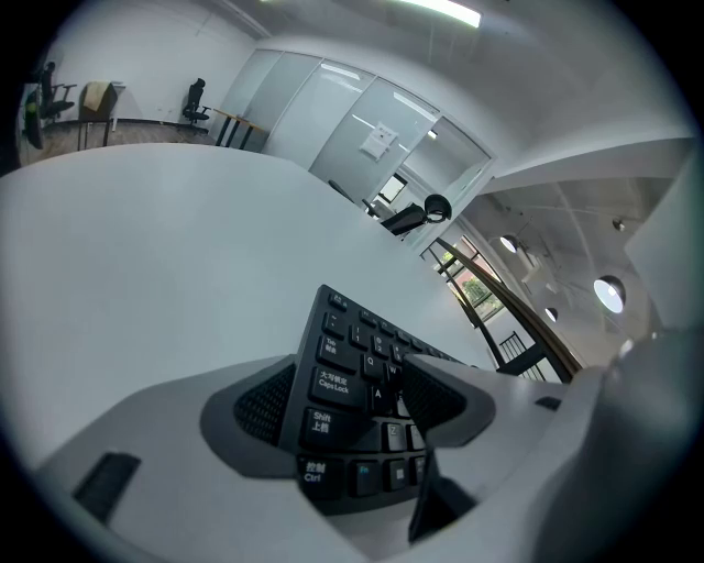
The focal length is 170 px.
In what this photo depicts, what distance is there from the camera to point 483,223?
374.8cm

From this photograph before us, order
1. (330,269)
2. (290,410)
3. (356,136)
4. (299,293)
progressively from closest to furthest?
(290,410), (299,293), (330,269), (356,136)

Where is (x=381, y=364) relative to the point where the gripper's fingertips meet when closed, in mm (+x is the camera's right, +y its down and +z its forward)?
(13, 7, -2)

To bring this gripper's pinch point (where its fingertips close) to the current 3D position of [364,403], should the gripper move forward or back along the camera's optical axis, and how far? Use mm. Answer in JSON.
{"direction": "back", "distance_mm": 25}

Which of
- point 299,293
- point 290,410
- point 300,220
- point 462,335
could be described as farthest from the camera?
point 462,335

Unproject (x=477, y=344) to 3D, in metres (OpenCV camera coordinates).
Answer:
(0.375, 0.196, 0.405)

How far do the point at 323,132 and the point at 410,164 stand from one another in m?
2.485

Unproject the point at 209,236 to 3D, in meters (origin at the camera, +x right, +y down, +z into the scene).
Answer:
(-0.134, -0.040, 0.126)

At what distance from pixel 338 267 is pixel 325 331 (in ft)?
0.443

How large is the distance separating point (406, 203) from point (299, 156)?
3.097 m

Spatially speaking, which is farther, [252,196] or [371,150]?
[371,150]

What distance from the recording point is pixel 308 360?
0.302ft

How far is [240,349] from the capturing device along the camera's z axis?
0.087 meters

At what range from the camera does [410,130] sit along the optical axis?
1626 mm

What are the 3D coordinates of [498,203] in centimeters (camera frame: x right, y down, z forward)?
(392.8, -200.1, 334.7)

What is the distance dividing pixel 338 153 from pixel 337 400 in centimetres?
263.1

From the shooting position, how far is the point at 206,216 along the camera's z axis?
0.457 feet

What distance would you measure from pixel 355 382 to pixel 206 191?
0.275m

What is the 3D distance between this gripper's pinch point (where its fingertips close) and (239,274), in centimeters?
11.8

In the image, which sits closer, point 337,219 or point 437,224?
point 337,219

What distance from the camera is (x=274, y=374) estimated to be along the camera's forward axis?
0.074 metres

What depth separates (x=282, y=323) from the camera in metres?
0.119

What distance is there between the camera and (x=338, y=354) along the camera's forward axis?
3.91 inches

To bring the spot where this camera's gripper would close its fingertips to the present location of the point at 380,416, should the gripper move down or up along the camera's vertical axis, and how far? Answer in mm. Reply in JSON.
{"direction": "down", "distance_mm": 29}

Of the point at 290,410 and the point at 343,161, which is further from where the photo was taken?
the point at 343,161

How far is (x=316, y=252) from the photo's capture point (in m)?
0.227

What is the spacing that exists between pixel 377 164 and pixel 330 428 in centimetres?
248.2
